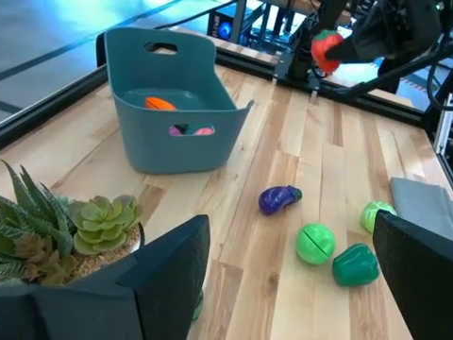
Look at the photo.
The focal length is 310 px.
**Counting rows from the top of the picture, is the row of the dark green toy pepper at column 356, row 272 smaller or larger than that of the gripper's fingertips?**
The row number is larger for the dark green toy pepper at column 356, row 272.

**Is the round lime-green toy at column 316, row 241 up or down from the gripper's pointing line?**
You'd move down.

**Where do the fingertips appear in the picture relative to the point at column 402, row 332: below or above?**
The fingertips appear above the point at column 402, row 332 in the picture.

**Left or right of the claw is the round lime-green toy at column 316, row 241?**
For the round lime-green toy at column 316, row 241, it's right.

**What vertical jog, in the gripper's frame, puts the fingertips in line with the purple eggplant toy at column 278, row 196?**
The gripper should go 5 inches down.

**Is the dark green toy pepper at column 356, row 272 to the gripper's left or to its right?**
Should be right.

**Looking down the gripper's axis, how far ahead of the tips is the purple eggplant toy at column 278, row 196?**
Roughly 12 inches ahead of the tips.

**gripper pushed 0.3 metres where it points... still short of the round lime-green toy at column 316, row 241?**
Nope

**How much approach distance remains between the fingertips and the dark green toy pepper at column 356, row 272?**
8 inches more.

